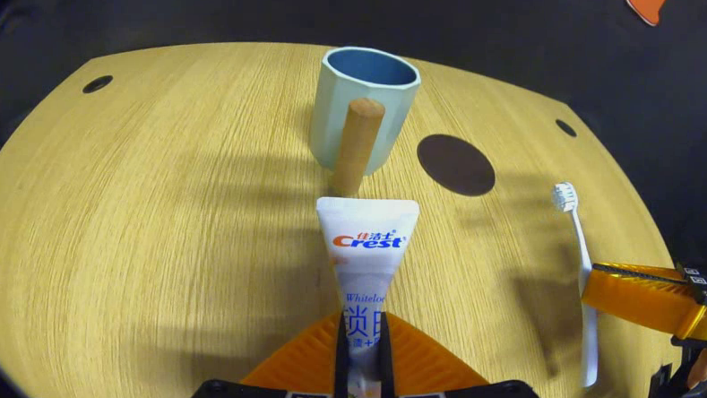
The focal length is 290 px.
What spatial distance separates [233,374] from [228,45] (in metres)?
0.538

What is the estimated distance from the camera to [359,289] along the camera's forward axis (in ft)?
0.434

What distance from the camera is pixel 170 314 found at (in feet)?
0.549

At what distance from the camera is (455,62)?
1.502 feet

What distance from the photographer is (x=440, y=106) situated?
399 millimetres

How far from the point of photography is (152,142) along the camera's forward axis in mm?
261

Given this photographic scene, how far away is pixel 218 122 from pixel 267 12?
26.0 centimetres

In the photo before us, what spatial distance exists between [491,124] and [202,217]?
420mm

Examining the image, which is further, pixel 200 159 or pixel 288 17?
pixel 288 17

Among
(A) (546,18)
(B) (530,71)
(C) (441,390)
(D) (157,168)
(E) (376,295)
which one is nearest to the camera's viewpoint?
(C) (441,390)

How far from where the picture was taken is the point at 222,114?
302 millimetres

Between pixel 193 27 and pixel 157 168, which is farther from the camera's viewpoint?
pixel 193 27

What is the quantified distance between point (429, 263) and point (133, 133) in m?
0.369

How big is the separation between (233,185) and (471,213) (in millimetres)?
240

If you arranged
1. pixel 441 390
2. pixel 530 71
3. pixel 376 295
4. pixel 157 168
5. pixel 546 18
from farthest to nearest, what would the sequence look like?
pixel 530 71 > pixel 546 18 > pixel 157 168 > pixel 376 295 > pixel 441 390

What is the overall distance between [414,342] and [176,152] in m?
0.290

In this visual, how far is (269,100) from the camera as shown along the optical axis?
1.080 ft

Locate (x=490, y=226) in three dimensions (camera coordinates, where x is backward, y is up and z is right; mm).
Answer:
(-278, -33, 145)

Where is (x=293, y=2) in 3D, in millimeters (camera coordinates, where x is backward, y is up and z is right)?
(-349, 356, -97)

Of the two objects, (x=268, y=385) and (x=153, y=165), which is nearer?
(x=268, y=385)

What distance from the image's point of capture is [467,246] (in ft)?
0.841

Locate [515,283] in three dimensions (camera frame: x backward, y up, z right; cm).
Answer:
(-23.9, -9.5, 15.9)

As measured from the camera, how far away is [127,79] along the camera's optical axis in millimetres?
329
